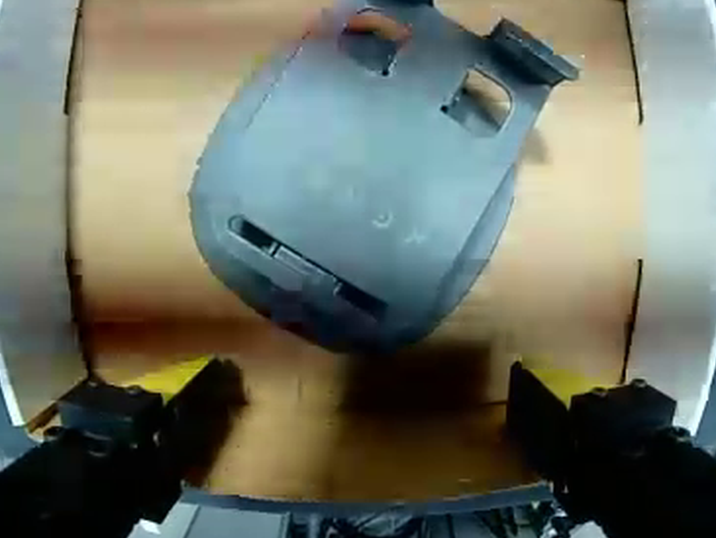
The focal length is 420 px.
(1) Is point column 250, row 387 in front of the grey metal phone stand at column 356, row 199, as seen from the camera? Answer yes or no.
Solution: No.
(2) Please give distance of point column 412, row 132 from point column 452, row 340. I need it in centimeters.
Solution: 5.9 centimeters.
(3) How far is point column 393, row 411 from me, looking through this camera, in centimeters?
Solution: 11.8 centimeters.
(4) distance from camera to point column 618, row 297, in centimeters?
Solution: 11.2 centimeters.
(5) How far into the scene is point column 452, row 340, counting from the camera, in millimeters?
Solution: 114 millimeters.
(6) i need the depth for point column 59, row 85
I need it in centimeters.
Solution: 9.2 centimeters.
